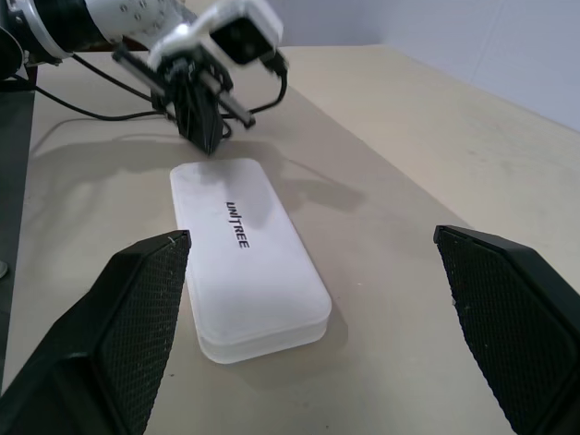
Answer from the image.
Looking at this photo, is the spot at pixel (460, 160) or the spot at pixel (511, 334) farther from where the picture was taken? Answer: That's the spot at pixel (460, 160).
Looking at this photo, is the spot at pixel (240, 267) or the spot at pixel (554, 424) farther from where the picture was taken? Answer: That's the spot at pixel (240, 267).
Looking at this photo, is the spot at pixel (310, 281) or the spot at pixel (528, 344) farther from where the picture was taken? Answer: That's the spot at pixel (310, 281).
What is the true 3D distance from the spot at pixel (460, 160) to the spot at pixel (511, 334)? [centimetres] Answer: ~48.7 cm
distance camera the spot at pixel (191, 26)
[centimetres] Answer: Roughly 28.9 cm.
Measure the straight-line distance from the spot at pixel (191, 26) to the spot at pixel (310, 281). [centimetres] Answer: About 22.3 cm apart.
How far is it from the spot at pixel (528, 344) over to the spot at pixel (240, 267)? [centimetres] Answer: 22.4 cm or so.
